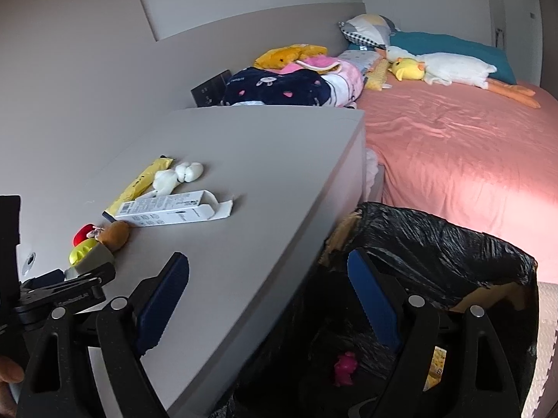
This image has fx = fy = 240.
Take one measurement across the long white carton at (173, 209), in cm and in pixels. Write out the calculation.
Actual size ≈ 3.4 cm
Endpoints: (172, 194), (175, 223)
Size in pixels = √((175 − 172)² + (223 − 194)²) = 29 px
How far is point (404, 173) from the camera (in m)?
0.671
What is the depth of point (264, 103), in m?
0.548
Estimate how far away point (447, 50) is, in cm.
100.7
